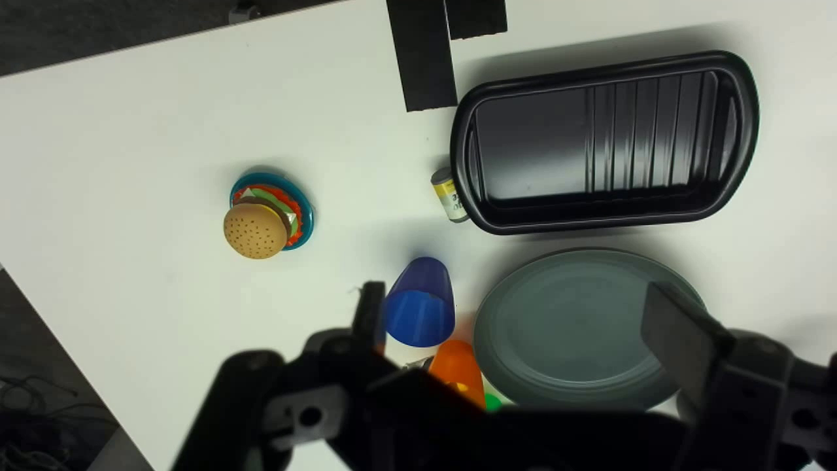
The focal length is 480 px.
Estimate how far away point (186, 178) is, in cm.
54.7
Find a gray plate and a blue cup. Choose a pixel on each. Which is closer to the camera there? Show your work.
Gray plate: at (565, 358), depth ≈ 59.3 cm
Blue cup: at (420, 285), depth ≈ 49.1 cm
Comparison: 49.1 < 59.3
Closer: blue cup
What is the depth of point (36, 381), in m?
2.131
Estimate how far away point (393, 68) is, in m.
0.453
